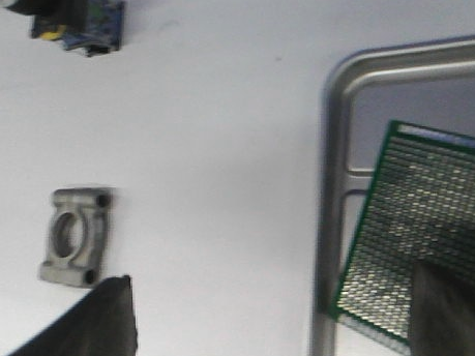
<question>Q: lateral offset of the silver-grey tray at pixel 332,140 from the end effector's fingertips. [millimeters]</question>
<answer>Right: 25 millimeters</answer>
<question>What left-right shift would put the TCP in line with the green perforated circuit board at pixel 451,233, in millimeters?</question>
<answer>Right: 62 millimeters</answer>
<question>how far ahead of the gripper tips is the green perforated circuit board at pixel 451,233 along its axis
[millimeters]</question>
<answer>61 millimeters</answer>
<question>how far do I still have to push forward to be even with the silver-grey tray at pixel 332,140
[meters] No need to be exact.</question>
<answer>0.10 meters</answer>
